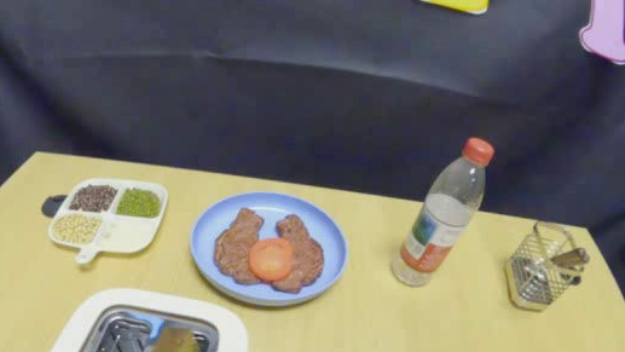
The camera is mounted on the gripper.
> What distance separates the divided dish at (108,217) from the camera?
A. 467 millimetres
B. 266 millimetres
A. 467 millimetres
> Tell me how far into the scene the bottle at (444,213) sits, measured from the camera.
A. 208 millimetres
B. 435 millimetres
B. 435 millimetres
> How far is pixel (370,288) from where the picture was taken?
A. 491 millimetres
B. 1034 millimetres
A. 491 millimetres
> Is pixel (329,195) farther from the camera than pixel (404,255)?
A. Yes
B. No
A. Yes
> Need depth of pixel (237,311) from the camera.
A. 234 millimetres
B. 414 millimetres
B. 414 millimetres
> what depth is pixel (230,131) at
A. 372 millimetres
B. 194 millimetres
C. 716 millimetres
C. 716 millimetres
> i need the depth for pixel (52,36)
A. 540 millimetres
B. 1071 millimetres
A. 540 millimetres
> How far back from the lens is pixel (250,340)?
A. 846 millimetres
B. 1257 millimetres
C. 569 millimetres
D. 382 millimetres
D. 382 millimetres
